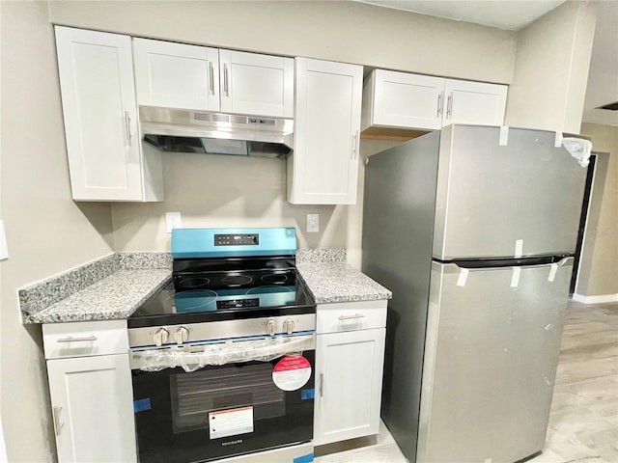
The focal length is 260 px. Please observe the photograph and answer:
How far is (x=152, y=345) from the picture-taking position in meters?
1.07

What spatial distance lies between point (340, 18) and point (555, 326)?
198 cm

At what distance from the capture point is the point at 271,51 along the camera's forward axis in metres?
1.35

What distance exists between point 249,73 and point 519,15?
157cm

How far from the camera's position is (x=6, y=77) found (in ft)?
3.10

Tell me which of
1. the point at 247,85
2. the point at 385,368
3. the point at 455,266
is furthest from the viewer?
the point at 385,368

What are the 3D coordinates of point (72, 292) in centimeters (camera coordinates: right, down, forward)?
(-110, 28, 120)

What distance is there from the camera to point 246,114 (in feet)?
4.44

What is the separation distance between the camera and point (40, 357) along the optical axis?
3.48ft

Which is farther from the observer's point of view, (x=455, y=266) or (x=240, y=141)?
(x=240, y=141)

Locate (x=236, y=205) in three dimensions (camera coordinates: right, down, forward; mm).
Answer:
(-490, -172, 1739)

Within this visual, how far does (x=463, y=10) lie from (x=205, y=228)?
198 centimetres

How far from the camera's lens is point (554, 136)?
3.78ft

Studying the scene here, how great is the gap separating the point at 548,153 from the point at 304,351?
1.43m

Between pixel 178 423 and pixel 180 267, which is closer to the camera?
pixel 178 423

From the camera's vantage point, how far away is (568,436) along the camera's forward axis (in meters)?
1.59

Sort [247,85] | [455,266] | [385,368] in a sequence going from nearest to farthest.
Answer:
[455,266], [247,85], [385,368]

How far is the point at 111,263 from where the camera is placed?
5.01 ft

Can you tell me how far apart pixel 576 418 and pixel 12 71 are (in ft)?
11.5

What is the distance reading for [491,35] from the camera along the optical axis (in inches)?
62.2

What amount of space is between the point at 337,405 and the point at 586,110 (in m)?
4.03

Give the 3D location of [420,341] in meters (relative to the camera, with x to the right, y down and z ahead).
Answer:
(0.55, 0.55, 1.28)
